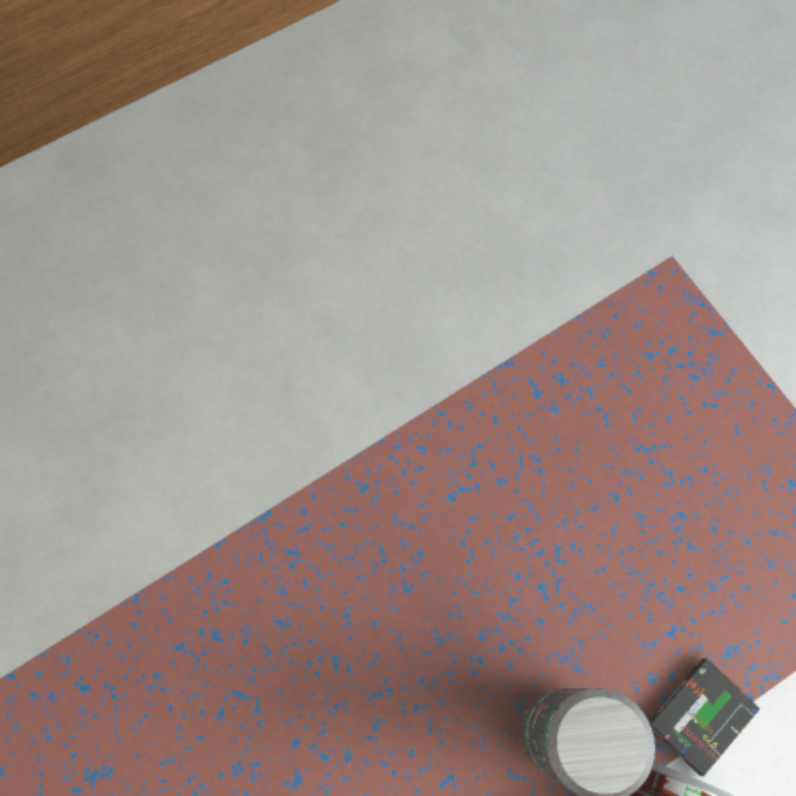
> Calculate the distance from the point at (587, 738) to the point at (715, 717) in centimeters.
15.9
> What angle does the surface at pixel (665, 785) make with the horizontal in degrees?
39
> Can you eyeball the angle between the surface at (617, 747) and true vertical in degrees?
90
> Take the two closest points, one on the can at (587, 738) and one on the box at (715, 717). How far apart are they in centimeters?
2.6
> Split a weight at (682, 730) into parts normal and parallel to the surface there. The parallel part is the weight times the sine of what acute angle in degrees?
0
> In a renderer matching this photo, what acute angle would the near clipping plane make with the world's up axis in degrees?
73
